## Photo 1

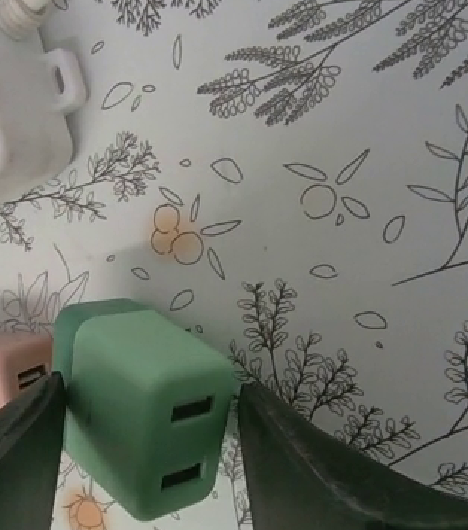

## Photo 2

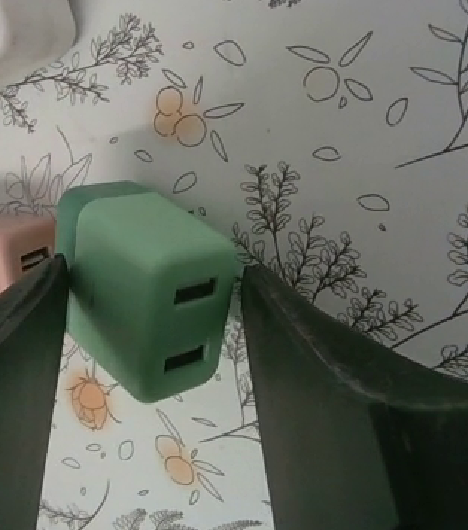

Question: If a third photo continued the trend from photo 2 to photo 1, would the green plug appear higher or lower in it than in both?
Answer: lower

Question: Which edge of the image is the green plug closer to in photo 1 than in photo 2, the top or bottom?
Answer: bottom

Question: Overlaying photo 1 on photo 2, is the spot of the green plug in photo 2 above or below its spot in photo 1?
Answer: above

